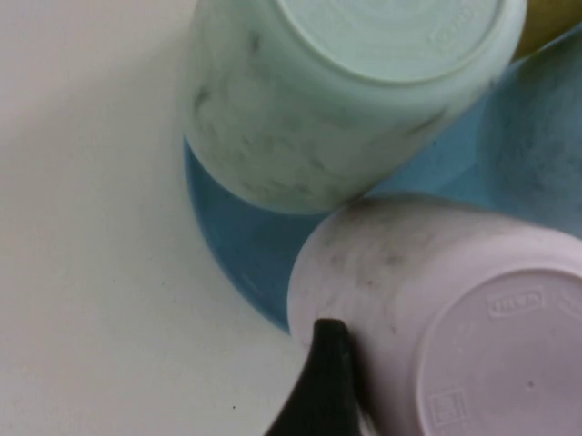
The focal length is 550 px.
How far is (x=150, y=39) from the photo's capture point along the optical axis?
0.26m

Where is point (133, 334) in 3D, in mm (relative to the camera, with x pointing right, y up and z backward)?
(-72, -51, -259)

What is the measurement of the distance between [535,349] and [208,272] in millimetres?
187

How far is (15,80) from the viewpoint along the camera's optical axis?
25.9cm

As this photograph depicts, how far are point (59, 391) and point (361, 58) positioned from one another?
0.716 ft

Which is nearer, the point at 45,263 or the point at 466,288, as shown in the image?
the point at 466,288

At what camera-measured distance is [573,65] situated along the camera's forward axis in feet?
0.55

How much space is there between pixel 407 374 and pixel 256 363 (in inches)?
7.04

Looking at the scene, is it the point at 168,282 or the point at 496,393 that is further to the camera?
the point at 168,282

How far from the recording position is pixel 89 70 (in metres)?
0.26

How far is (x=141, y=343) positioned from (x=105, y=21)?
0.15 meters

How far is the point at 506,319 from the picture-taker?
91mm

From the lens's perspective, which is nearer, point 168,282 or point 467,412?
point 467,412

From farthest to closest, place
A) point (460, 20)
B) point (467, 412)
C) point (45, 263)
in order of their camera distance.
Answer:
point (45, 263), point (460, 20), point (467, 412)

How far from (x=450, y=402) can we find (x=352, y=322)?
0.03 m

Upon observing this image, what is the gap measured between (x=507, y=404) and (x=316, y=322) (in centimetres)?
3.9

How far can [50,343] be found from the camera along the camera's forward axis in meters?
0.26

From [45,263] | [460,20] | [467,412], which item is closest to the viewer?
[467,412]

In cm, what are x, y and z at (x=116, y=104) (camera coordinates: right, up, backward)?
(-8.1, 5.7, -26.1)

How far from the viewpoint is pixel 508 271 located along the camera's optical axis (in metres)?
0.09

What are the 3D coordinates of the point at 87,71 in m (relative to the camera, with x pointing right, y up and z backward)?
(-0.094, 0.073, -0.260)

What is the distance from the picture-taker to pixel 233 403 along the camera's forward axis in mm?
261

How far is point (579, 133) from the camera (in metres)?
0.17
